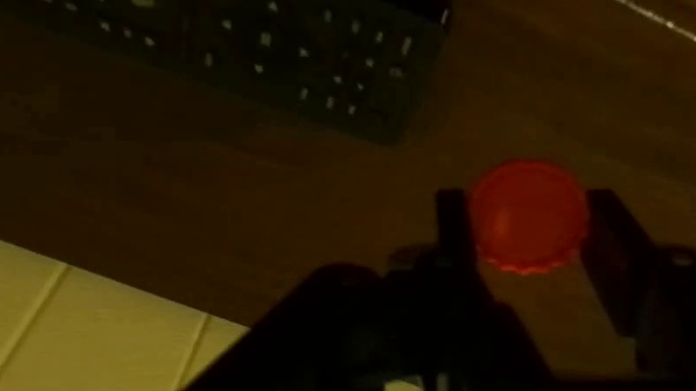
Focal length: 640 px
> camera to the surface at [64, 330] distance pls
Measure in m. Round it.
Around 0.35 m
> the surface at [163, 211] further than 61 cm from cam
No
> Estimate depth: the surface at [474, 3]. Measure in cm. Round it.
Around 20 cm
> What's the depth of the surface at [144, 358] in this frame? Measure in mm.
Around 350 mm
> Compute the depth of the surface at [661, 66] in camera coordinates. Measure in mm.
Around 205 mm
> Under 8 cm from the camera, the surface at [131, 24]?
No
